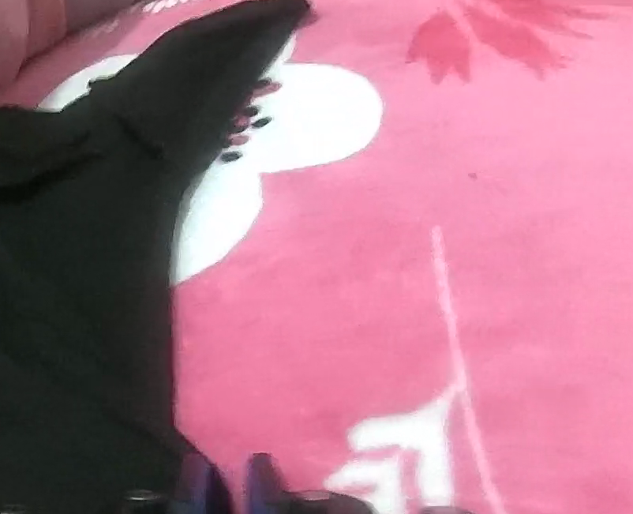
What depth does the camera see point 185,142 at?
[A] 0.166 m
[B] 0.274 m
[B]
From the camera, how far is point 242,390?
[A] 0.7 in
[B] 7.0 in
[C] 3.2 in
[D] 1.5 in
[B]
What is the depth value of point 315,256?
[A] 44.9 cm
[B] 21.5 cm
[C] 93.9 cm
[B]
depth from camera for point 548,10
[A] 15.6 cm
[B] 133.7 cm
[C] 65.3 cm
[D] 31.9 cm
[D]
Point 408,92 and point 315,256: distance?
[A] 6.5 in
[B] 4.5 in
[B]
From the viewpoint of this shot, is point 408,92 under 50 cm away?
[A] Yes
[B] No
[A]
